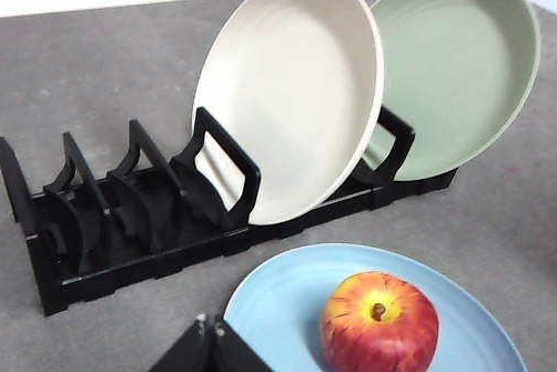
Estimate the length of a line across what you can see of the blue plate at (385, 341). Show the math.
Actual size ≈ 20.2 cm
Opposite edges: (226, 317), (523, 362)
Apparent size = √((523 - 226)² + (362 - 317)²) = 300 px
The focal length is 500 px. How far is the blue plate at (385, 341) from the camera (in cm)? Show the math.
Depth = focal length × actual size / apparent size = 500 × 20.2 / 300 = 33.7 cm
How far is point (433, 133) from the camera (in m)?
0.47
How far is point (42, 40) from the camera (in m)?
0.68
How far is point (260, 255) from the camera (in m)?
0.43
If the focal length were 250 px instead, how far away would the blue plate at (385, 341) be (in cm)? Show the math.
Depth = focal length × actual size / apparent size = 250 × 20.2 / 300 = 16.8 cm
